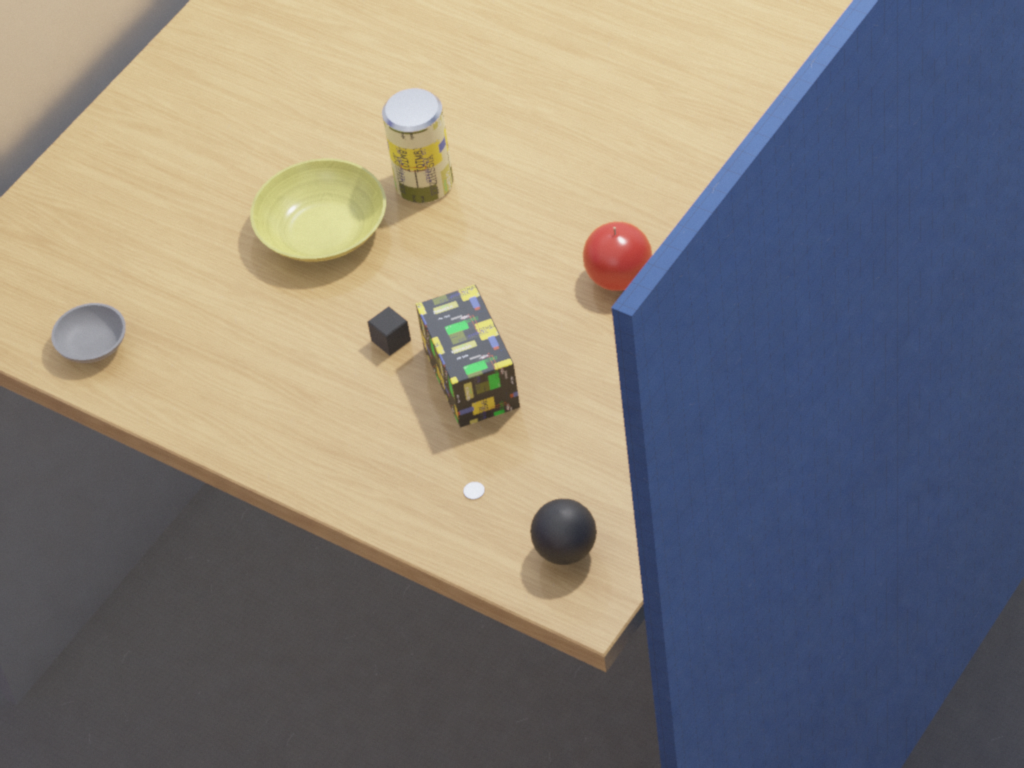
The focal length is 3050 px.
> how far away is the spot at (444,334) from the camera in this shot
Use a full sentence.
Judging by eye, the spot at (444,334) is 10.4 feet from the camera.
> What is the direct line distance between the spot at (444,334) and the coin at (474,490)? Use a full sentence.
The estimated distance from the coin at (474,490) to the spot at (444,334) is 0.6 feet.
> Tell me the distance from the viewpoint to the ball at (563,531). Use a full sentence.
The distance from the camera to the ball at (563,531) is 9.9 feet.
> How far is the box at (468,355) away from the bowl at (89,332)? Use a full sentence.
In the real scene, the box at (468,355) and the bowl at (89,332) are separated by 1.5 feet, point to point.
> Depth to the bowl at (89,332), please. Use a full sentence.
Seen from the camera, the bowl at (89,332) lies at a depth of 10.9 feet.
